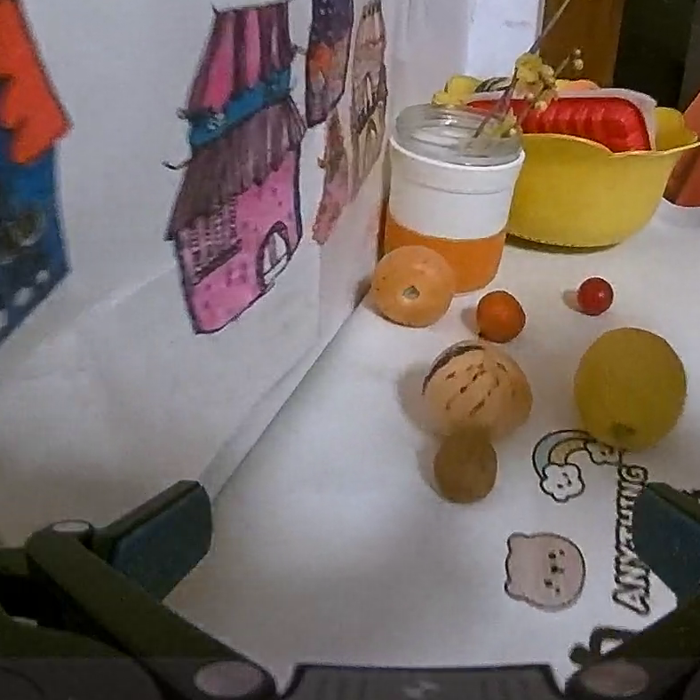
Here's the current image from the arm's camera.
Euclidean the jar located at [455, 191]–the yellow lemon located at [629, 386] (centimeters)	16
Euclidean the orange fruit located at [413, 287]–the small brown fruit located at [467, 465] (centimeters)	14
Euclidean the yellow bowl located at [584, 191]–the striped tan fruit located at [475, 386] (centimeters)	22
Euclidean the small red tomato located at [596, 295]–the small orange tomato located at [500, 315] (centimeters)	8
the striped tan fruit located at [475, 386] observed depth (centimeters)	28
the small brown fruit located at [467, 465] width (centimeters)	3
